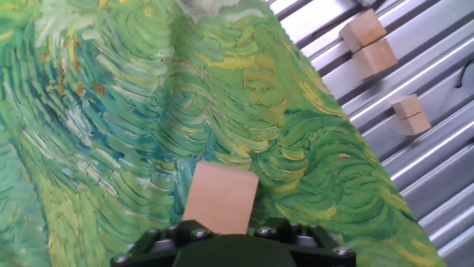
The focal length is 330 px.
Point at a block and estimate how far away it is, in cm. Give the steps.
Position in the image: (223, 190)
Edge pixels: (189, 191), (252, 207)
Size in the image = √((252 − 189)² + (207 − 191)²) = 65 px
Actual size ≈ 6.1 cm
Depth = focal length × actual size / size in the image = 330 × 6.1 / 65 = 31.0 cm
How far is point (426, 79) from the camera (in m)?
0.388
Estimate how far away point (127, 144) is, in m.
0.370
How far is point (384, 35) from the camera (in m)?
0.388
